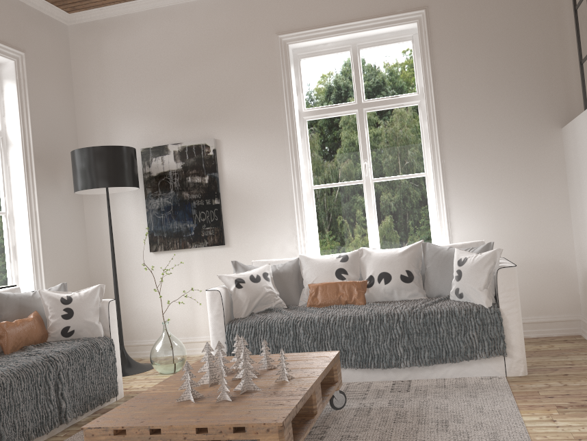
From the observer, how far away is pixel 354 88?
5072 millimetres

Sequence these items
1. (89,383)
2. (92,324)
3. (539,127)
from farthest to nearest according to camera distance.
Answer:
(539,127)
(92,324)
(89,383)

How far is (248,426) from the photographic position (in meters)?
2.10

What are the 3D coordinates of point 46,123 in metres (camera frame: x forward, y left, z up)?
(5.06, 2.06, 0.80)

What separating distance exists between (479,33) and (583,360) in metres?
2.50

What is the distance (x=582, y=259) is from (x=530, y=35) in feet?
5.63

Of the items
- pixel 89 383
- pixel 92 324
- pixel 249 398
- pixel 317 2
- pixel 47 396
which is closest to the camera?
pixel 249 398

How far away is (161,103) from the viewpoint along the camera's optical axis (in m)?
5.28

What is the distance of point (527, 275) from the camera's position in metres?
4.56

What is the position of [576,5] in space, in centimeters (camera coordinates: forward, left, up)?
(420, -196, 149)

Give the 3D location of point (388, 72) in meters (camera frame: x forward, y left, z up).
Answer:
(5.02, -0.79, 1.22)

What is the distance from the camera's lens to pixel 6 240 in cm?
475

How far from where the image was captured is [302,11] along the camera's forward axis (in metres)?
4.98

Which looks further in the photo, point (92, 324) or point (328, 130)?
point (328, 130)

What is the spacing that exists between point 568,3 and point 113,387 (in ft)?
13.8

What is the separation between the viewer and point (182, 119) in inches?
206

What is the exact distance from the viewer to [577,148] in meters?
4.08

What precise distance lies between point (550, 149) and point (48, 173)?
3976 millimetres

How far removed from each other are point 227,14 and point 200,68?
50 centimetres

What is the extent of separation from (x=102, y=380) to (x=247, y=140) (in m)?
2.29

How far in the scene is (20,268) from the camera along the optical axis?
15.7 feet

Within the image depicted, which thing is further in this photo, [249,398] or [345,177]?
[345,177]

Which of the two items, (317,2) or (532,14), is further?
(317,2)
